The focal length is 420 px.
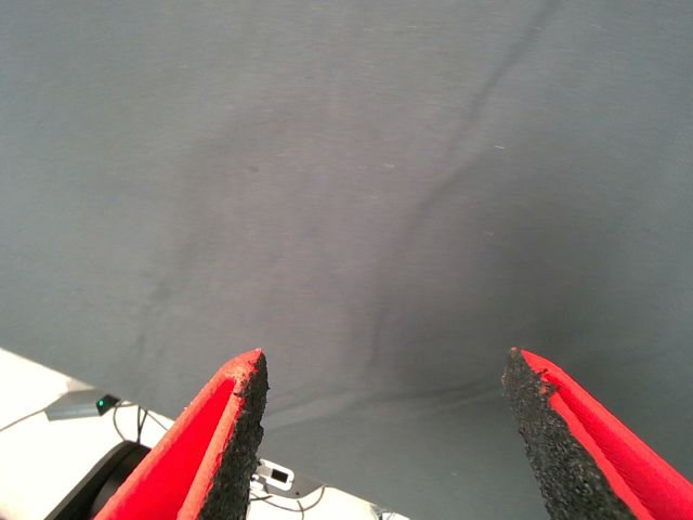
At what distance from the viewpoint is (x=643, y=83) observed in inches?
5.99

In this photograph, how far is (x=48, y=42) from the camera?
191mm

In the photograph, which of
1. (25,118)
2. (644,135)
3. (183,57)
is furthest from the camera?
(25,118)

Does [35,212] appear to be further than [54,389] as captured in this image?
No

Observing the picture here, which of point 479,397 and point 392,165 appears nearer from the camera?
point 392,165

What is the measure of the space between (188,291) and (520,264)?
158 millimetres

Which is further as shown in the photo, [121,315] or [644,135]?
[121,315]

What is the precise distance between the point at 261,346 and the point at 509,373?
0.142 m

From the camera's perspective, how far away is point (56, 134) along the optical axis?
0.662 feet

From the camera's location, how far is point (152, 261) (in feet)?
0.690

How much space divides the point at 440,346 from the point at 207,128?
5.71 inches

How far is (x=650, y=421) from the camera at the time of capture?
7.26 inches

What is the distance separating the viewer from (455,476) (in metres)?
0.211

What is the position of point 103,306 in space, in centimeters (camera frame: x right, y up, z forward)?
(-13.3, -2.1, 22.3)

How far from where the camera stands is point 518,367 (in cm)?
9.2

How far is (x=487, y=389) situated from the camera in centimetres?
19.5

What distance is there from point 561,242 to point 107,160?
0.691 feet

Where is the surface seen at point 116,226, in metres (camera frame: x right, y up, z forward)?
(-0.118, 0.021, 0.209)

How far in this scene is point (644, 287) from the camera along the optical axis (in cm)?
17.0

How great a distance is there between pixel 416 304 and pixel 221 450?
13.4 centimetres

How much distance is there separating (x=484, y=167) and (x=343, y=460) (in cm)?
16.4

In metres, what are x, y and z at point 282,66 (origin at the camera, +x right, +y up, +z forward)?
(-0.028, 0.084, 0.174)

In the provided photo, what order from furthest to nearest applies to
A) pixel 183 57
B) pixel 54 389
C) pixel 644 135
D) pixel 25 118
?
pixel 54 389 → pixel 25 118 → pixel 183 57 → pixel 644 135
